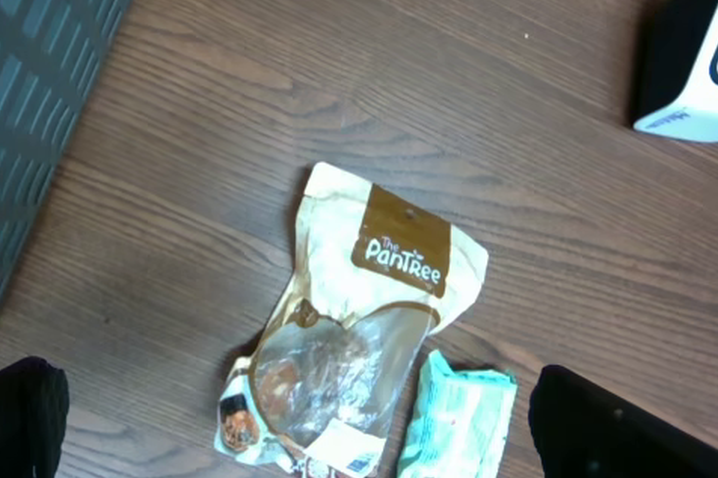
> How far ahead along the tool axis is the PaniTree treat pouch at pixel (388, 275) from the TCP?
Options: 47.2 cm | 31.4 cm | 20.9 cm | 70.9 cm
20.9 cm
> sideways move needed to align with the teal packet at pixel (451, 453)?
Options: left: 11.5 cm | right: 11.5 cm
right: 11.5 cm
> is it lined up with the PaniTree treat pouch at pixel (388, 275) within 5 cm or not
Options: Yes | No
No
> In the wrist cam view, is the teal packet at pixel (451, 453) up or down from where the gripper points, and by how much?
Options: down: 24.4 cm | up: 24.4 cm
down: 24.4 cm
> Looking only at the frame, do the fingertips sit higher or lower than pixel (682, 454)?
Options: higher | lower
higher
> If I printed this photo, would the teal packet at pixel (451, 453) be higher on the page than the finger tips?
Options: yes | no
no
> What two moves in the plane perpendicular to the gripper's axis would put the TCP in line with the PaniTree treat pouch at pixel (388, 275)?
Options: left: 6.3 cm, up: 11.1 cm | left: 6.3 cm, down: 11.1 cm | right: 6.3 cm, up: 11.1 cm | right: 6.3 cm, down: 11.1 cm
right: 6.3 cm, down: 11.1 cm
